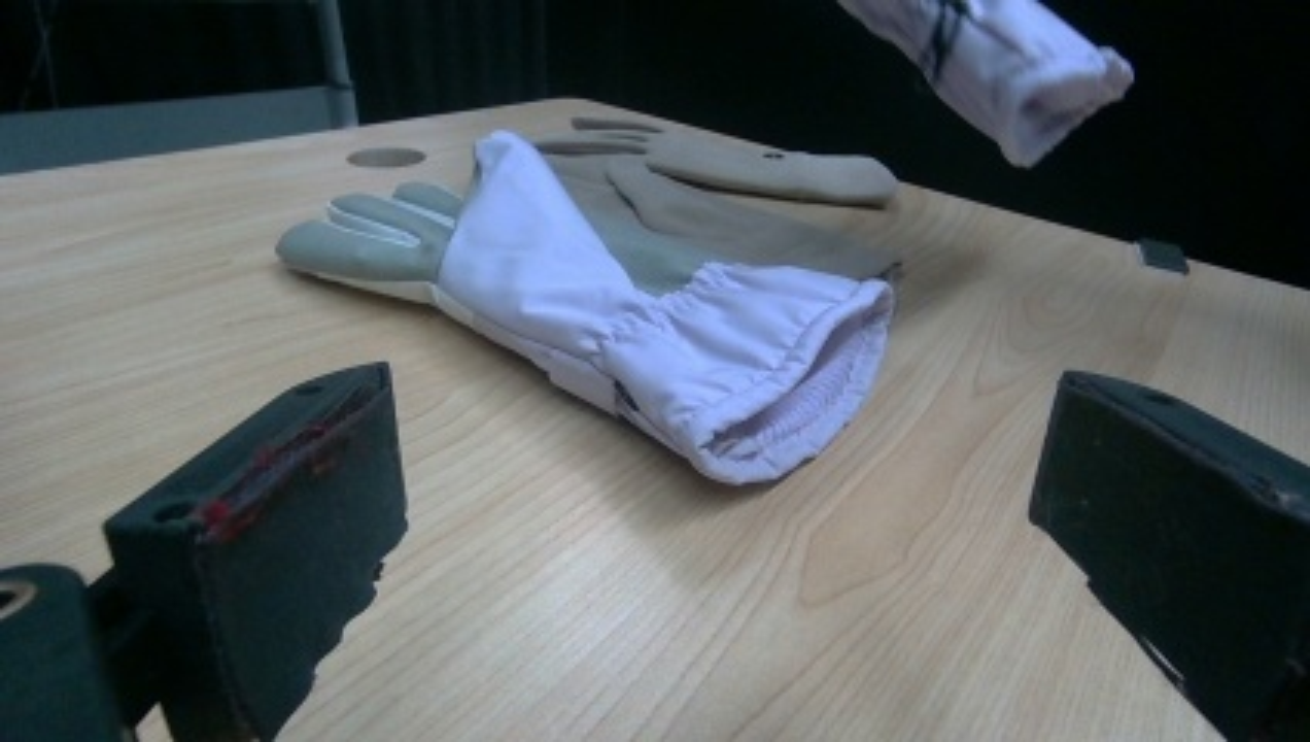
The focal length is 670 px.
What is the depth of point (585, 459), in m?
0.20
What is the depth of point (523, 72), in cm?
92.0
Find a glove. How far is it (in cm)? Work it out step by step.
Pixel: (829, 177)
Edge pixels: (549, 136), (894, 188)
Apparent size = sqrt((894 - 549)**2 + (188 - 136)**2) = 349 px
Real size ~ 22.8 cm
Depth = focal length * real size / apparent size = 670 * 22.8 / 349 = 43.8 cm
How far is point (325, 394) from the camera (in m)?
0.08
